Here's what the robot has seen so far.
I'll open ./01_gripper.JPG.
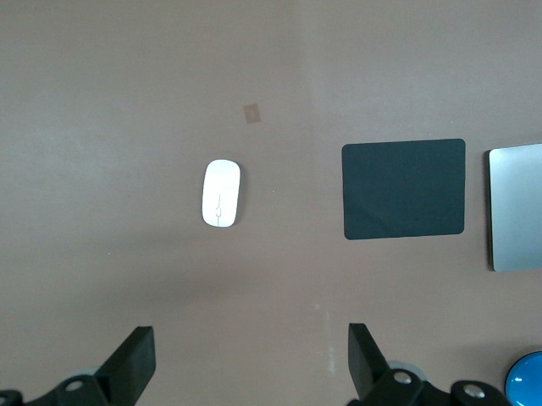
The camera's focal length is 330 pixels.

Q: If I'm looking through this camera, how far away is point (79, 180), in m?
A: 0.557 metres
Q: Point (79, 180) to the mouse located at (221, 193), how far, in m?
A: 0.246 metres
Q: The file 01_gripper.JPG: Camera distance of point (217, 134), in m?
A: 0.543 metres
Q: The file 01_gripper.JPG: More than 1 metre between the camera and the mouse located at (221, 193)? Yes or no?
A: no
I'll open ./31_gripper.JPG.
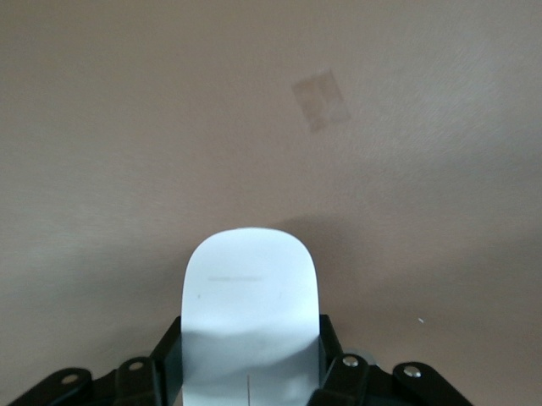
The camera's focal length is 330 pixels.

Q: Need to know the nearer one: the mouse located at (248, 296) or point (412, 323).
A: the mouse located at (248, 296)
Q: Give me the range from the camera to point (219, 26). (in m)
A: 0.180 metres
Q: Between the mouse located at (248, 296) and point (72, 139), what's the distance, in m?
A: 0.139 metres
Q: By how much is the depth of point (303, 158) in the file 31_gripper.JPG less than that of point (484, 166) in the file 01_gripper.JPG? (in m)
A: 0.366 metres
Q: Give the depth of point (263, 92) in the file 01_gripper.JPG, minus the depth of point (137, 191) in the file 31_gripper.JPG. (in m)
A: 0.347 metres
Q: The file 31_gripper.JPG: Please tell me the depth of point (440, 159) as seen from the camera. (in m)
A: 0.177 metres
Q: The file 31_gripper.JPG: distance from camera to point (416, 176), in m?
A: 0.178 metres
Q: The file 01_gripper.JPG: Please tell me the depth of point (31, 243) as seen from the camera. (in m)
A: 0.574 metres
